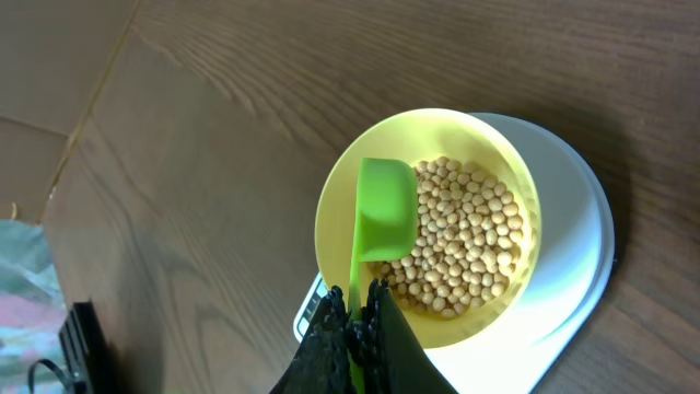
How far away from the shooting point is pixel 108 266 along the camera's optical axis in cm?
52.5

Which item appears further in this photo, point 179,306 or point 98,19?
point 98,19

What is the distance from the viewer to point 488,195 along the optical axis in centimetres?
19.2

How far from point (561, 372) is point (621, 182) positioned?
0.111 meters

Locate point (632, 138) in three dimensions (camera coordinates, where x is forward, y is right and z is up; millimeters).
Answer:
(199, 162, 32)

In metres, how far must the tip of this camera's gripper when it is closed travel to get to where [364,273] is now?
0.120

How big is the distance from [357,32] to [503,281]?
0.867 feet

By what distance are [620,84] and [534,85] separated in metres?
0.047

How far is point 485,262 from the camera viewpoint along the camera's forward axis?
7.21 inches

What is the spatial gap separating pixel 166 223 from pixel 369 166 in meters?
0.407

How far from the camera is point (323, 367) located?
0.208ft

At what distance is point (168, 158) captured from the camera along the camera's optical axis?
0.491 metres

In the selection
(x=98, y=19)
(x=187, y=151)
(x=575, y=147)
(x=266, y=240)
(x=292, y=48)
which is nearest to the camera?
(x=575, y=147)

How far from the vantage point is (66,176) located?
0.715m

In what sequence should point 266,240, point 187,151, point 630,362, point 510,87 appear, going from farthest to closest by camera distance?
point 187,151 → point 266,240 → point 510,87 → point 630,362

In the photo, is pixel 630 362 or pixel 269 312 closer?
pixel 630 362

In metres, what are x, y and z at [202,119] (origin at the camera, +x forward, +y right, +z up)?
(0.462, -0.188, 0.098)

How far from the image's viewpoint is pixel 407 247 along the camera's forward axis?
12.8 cm

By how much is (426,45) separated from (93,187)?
621mm

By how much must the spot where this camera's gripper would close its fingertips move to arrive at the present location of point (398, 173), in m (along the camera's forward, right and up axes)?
(0.039, 0.020, 0.043)

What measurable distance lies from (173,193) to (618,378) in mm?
474

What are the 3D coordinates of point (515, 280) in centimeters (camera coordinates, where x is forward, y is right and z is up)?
(17.1, 8.2, -4.2)

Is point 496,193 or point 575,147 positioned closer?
point 496,193

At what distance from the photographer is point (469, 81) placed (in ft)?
0.861

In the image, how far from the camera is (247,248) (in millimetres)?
360

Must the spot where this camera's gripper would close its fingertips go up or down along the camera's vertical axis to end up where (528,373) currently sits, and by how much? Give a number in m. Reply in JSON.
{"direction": "down", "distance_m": 0.059}

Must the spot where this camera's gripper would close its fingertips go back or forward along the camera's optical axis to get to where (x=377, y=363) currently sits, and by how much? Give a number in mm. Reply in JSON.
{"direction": "back", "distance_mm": 31}
